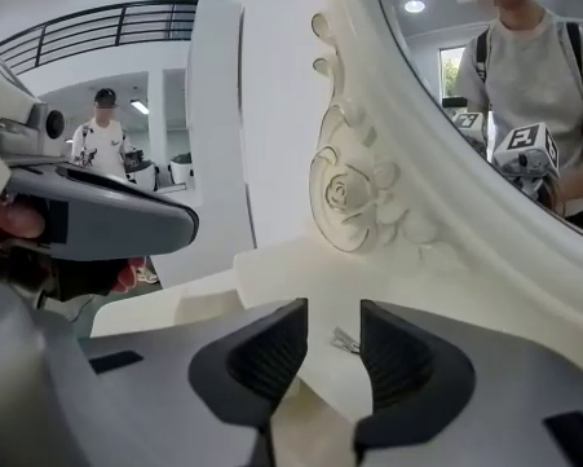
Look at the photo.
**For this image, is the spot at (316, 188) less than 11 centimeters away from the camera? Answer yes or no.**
No.

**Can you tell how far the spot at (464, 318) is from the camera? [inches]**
4.9 inches.

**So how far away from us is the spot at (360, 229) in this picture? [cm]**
20.6 centimeters.

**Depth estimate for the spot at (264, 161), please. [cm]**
73.8 centimeters.

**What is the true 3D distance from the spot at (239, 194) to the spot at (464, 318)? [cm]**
110.0 centimeters.

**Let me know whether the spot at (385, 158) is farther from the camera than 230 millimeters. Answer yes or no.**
No.

